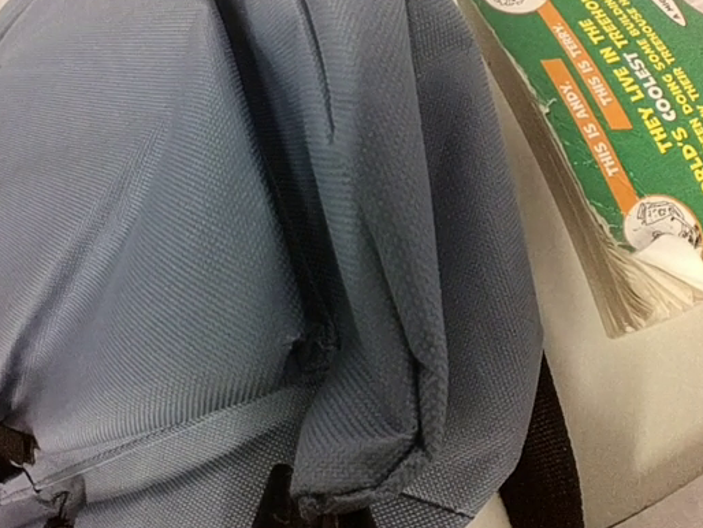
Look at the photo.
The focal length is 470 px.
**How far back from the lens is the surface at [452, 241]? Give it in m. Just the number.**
0.115

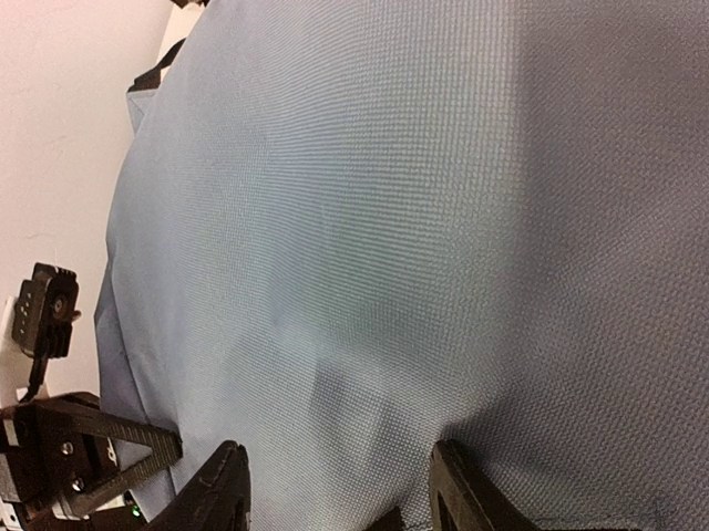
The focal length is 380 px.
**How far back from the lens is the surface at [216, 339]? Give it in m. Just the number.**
0.151

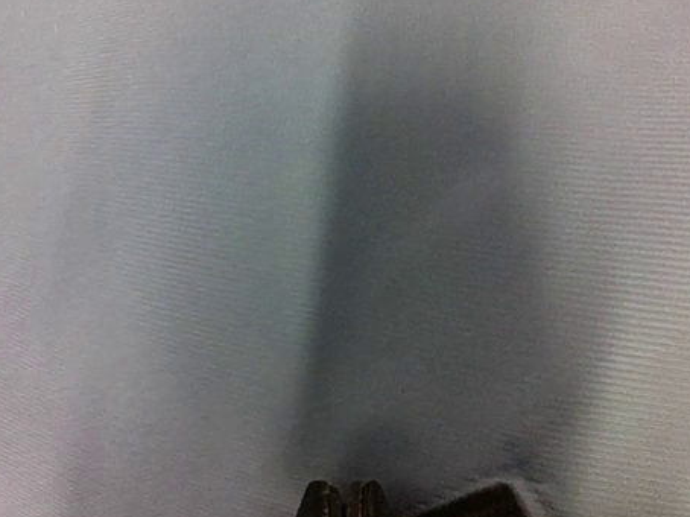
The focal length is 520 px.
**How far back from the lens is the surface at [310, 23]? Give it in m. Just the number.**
0.125

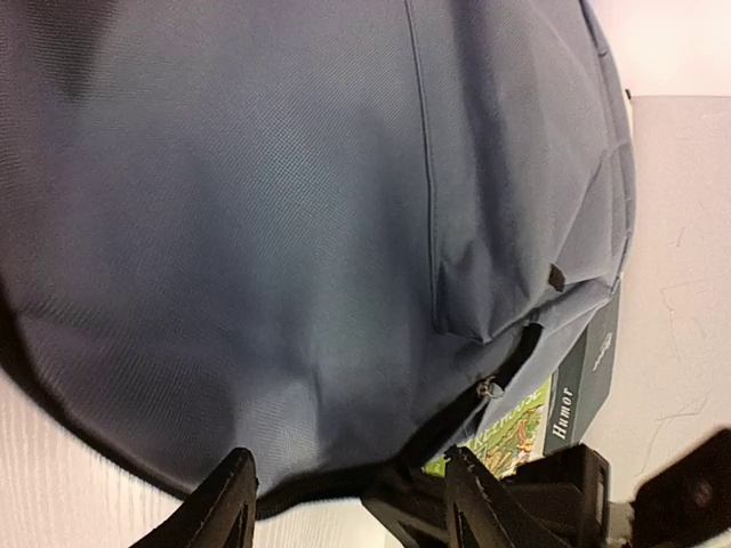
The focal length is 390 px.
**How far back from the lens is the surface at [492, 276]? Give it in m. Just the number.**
0.183

